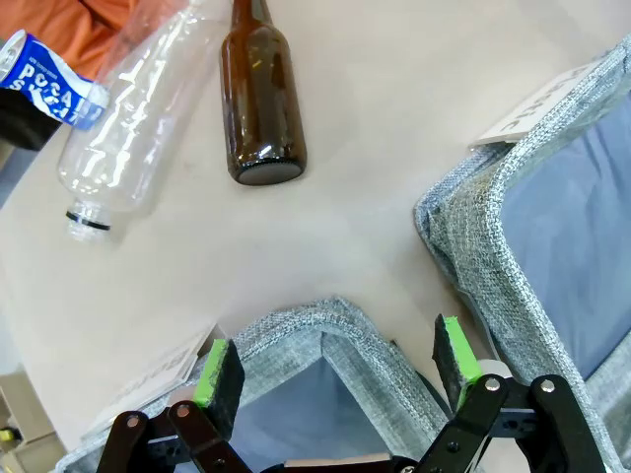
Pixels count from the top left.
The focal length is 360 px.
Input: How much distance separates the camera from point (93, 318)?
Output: 286 millimetres.
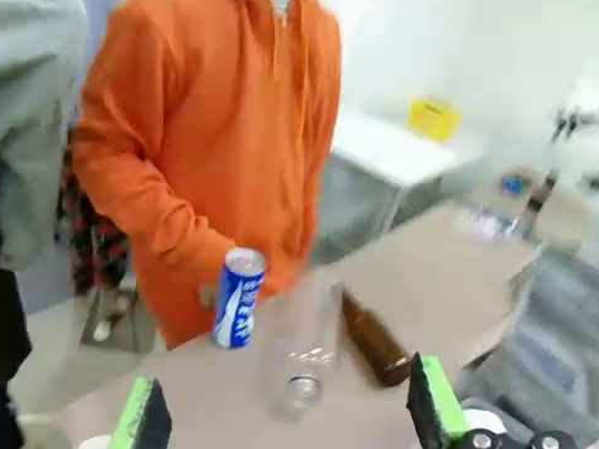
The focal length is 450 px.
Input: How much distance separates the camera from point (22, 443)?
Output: 867 millimetres.
